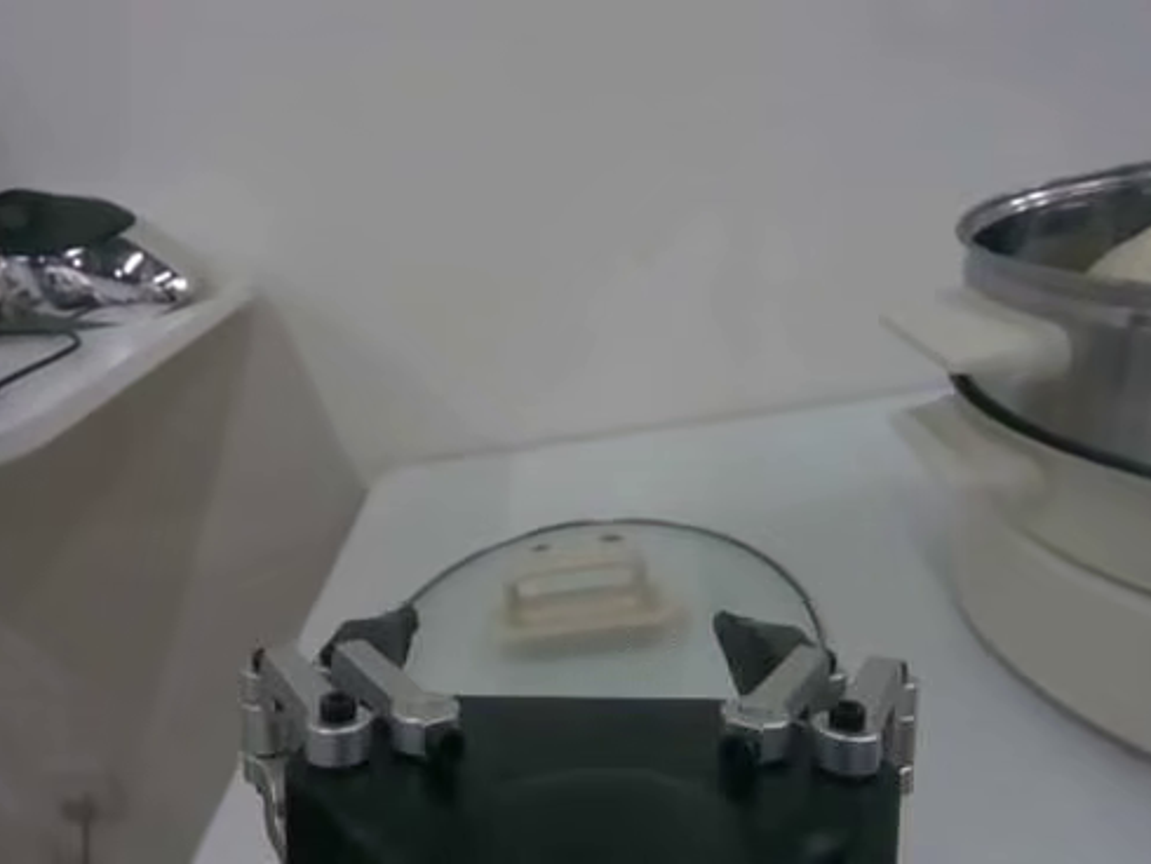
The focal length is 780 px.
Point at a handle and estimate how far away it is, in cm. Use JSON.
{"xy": [978, 336], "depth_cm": 32.6}
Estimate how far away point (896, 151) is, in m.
0.632
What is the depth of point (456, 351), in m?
0.726
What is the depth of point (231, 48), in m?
0.628
